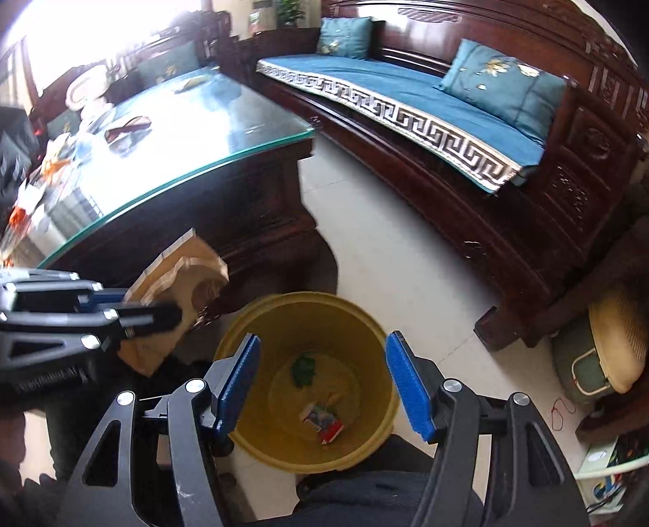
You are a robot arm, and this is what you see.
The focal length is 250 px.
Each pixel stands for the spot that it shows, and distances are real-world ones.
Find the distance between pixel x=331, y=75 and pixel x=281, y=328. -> 35.9 inches
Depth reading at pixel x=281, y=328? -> 18.4 inches
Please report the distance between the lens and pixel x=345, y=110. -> 31.1 inches
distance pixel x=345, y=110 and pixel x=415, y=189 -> 16.1 inches
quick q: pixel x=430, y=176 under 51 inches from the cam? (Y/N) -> Y
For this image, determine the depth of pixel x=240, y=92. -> 15.8 inches
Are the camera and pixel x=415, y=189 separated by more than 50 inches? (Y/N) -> N
